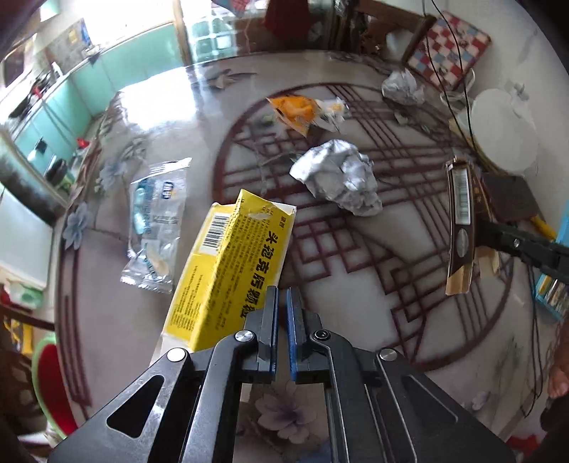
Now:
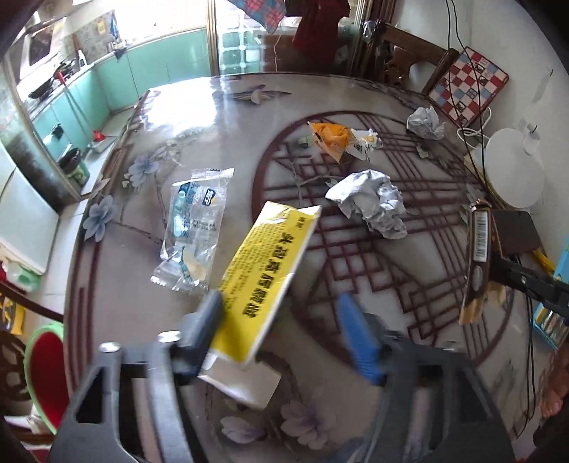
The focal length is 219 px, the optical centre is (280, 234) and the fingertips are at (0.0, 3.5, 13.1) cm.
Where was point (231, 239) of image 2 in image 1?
[193, 230]
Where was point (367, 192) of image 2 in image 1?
[330, 169]
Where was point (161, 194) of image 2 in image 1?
[128, 194]
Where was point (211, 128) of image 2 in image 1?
[176, 120]
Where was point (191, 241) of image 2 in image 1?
[155, 237]
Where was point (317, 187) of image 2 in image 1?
[281, 165]
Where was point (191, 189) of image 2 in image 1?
[149, 185]
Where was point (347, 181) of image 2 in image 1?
[307, 158]
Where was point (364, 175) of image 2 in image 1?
[324, 150]
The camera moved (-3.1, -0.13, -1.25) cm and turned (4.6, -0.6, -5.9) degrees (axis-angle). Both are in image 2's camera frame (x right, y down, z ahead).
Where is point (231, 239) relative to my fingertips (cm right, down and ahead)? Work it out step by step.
Match in image 1: (193, 230)
Lens distortion: too large to triangulate
Depth by eye ≈ 19.9 cm
Right of the camera ≈ -4.6 cm
Down from the camera ≈ 0.5 cm
From the fingertips = (right, down, depth) - fingertips = (-4.6, 0.5, 19.9) - (0.0, 3.5, 13.1) = (-4.6, -3.0, 6.8) cm
If I closed now, would that point be between the fingertips? no
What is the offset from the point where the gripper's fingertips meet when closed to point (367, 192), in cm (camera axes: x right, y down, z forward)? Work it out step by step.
Match in image 1: (330, 169)
Lens distortion: too large to triangulate
Depth by eye ≈ 18.4 cm
Right of the camera ≈ 7.8 cm
Down from the camera ≈ -3.7 cm
From the fingertips = (right, down, depth) - fingertips = (7.8, -3.7, 18.4) - (0.0, 3.5, 13.1) = (7.8, -7.2, 5.3) cm
If I closed now, would that point be between the fingertips? no
